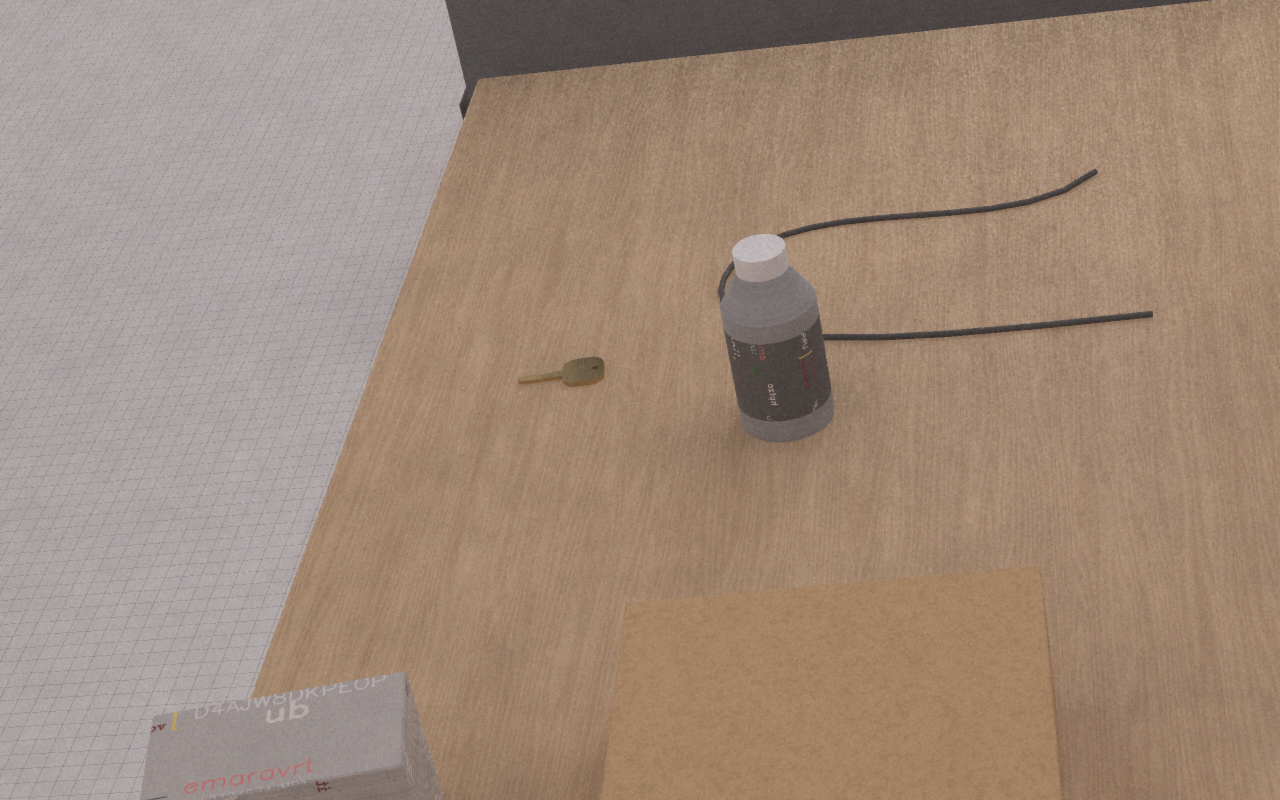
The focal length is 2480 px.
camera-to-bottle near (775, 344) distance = 5 feet
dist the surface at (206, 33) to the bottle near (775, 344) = 9 feet
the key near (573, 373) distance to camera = 5 feet
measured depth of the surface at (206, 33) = 13 feet
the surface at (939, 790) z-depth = 3 feet
